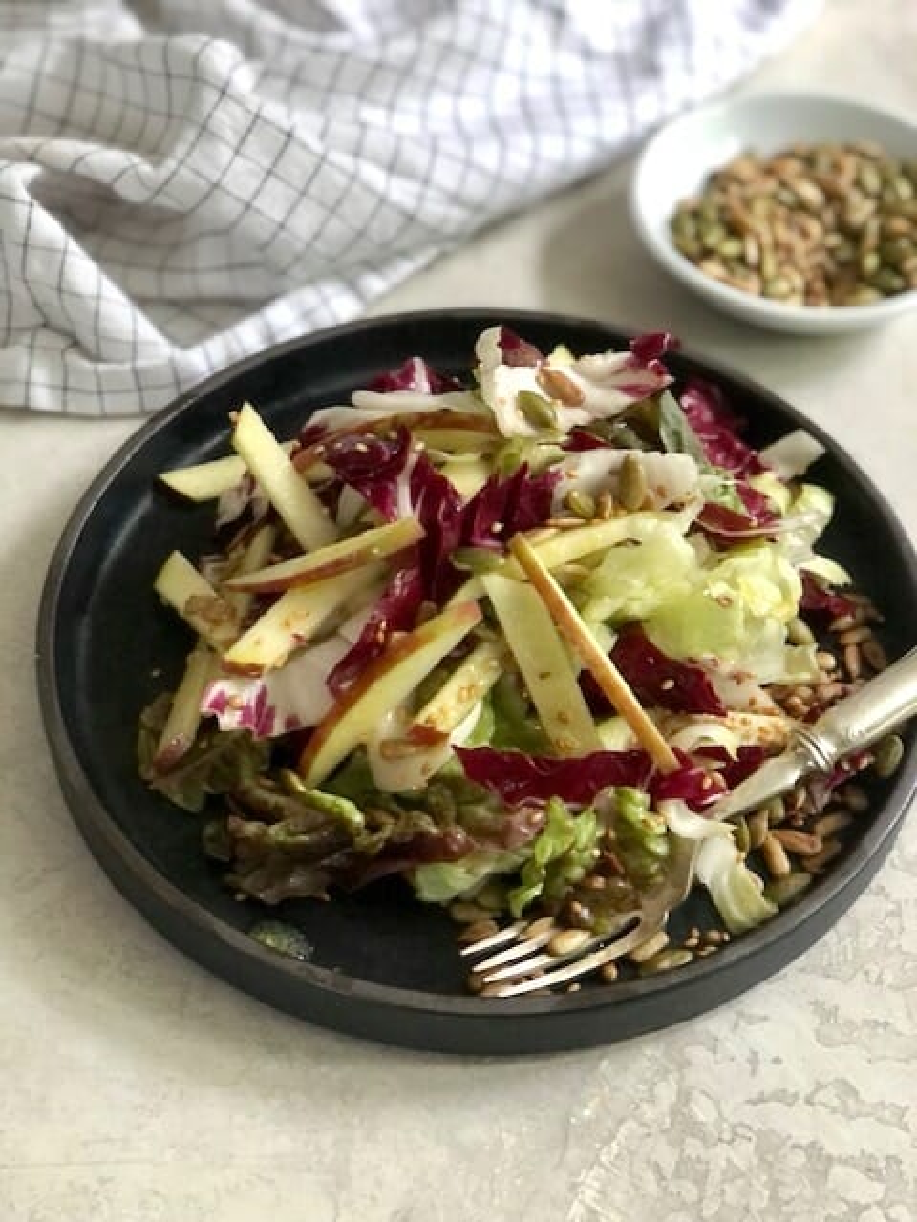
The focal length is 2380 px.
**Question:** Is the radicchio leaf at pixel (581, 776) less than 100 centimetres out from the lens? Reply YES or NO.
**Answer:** YES

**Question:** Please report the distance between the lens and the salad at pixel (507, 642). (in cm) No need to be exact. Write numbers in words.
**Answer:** Sixty-five centimetres

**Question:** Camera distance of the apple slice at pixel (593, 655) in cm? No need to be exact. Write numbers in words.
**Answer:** Sixty-four centimetres

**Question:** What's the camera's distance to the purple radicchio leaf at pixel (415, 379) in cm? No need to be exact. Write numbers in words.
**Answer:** Seventy-one centimetres

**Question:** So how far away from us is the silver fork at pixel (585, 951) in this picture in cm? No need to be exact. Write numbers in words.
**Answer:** Sixty-two centimetres

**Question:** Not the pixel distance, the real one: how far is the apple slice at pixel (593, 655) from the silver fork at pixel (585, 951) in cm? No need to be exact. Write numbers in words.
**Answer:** Eight centimetres

